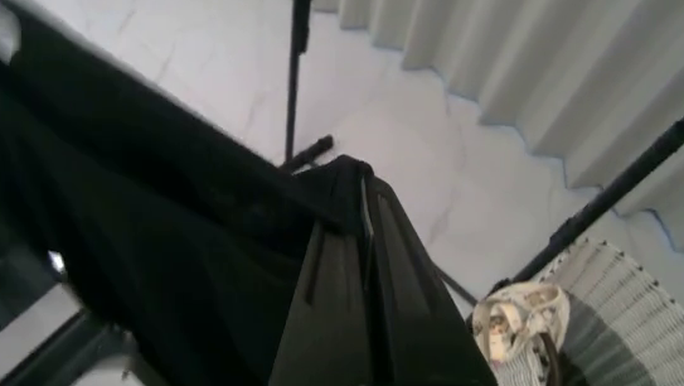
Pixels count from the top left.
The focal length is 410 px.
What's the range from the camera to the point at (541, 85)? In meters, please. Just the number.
1.430
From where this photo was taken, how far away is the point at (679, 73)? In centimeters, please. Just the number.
109.0
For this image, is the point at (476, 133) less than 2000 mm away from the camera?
Yes.
